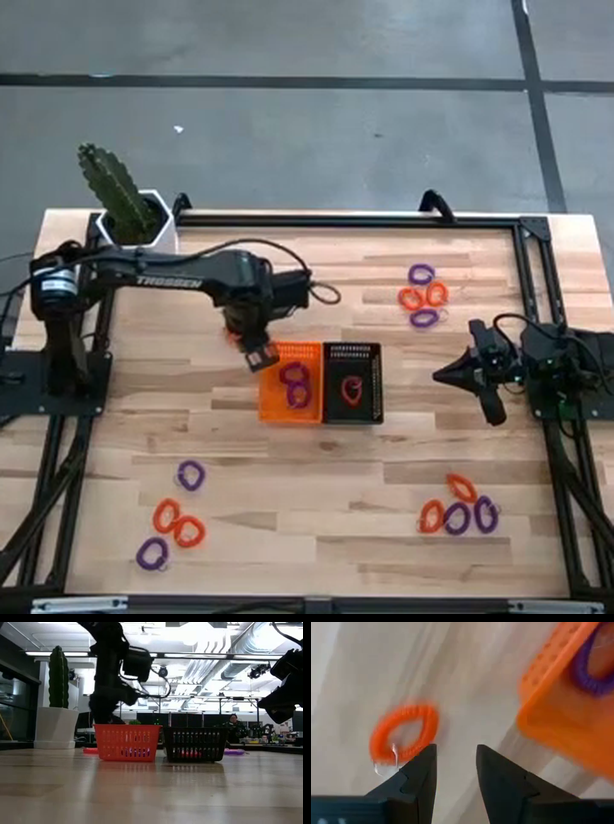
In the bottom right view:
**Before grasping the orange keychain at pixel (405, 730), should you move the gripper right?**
no

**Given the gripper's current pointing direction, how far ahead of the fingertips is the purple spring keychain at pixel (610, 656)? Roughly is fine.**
3 cm

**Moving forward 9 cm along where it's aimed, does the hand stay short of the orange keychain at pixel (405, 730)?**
no

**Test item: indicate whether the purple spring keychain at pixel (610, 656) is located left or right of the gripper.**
right

